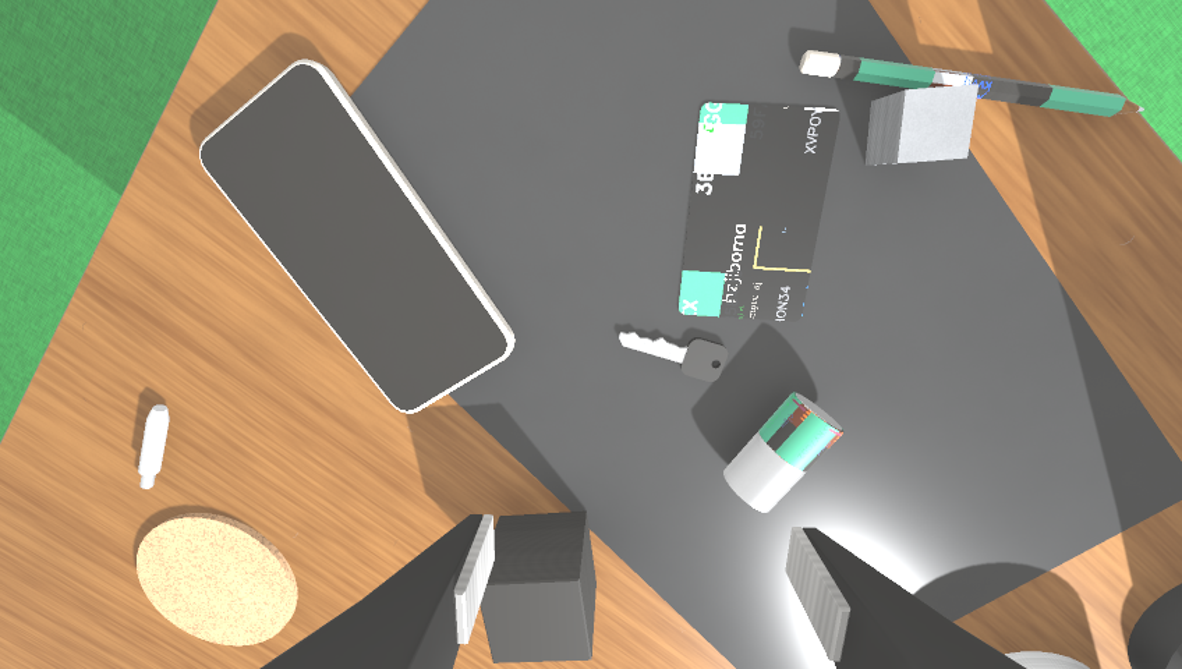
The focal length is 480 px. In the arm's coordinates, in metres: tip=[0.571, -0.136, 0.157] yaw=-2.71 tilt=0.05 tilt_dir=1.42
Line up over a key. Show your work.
Key: at (687, 356)
Spot straight below the gripper: (630, 360)
Error right in the picture ≈ 0.025 m
Error up in the picture ≈ 0.005 m
Picture right, in the arm's axes = (cos(yaw), sin(yaw)) = (cos(-2.71), sin(-2.71)) = (-0.908, -0.418)
Picture up, in the arm's axes = (-sin(yaw), cos(yaw)) = (0.418, -0.908)
Move = error right × picture right + error up × picture up = 0.025 × (-0.908, -0.418) + 0.005 × (0.418, -0.908) = (-0.021, -0.015) m
New position = tip + move = (0.571, -0.136) + (-0.021, -0.015) = (0.550, -0.151) m
Distance to move = √((-0.021)² + (-0.015)²) = 0.026 m
Lined up to begin with (within 0.02 m)? 0.026 ≥ 0.02, so no
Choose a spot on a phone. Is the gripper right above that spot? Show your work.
Phone: at (356, 237)
Spot straight below the gripper: (630, 360)
Error right in the picture ≈ -0.119 m
Error up in the picture ≈ 0.055 m
Picture right, in the arm's axes = (cos(yaw), sin(yaw)) = (cos(-2.71), sin(-2.71)) = (-0.908, -0.418)
Picture up, in the arm's axes = (-sin(yaw), cos(yaw)) = (0.418, -0.908)
Move = error right × picture right + error up × picture up = -0.119 × (-0.908, -0.418) + 0.055 × (0.418, -0.908) = (0.131, 0.000) m
New position = tip + move = (0.571, -0.136) + (0.131, 0.000) = (0.702, -0.136) m
Distance to move = √(0.131² + 0.000²) = 0.131 m
Lined up (within 0.02 m)? 0.131 ≥ 0.02, so no
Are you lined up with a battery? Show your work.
Battery: at (781, 452)
Spot straight below the gripper: (630, 360)
Error right in the picture ≈ 0.064 m
Error up in the picture ≈ -0.030 m
Picture right, in the arm's axes = (cos(yaw), sin(yaw)) = (cos(-2.71), sin(-2.71)) = (-0.908, -0.418)
Picture up, in the arm's axes = (-sin(yaw), cos(yaw)) = (0.418, -0.908)
Move = error right × picture right + error up × picture up = 0.064 × (-0.908, -0.418) + (-0.030) × (0.418, -0.908) = (-0.071, 0.000) m
New position = tip + move = (0.571, -0.136) + (-0.071, 0.000) = (0.500, -0.136) m
Distance to move = √((-0.071)² + 0.000²) = 0.071 m
Lined up (within 0.02 m)? 0.071 ≥ 0.02, so no
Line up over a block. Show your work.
Block: at (922, 126)
Spot straight below the gripper: (630, 360)
Error right in the picture ≈ 0.095 m
Error up in the picture ≈ 0.099 m
Picture right, in the arm's axes = (cos(yaw), sin(yaw)) = (cos(-2.71), sin(-2.71)) = (-0.908, -0.418)
Picture up, in the arm's axes = (-sin(yaw), cos(yaw)) = (0.418, -0.908)
Move = error right × picture right + error up × picture up = 0.095 × (-0.908, -0.418) + 0.099 × (0.418, -0.908) = (-0.045, -0.130) m
New position = tip + move = (0.571, -0.136) + (-0.045, -0.130) = (0.526, -0.266) m
Distance to move = √((-0.045)² + (-0.130)²) = 0.138 m
Lined up to begin with (within 0.02 m)? 0.138 ≥ 0.02, so no
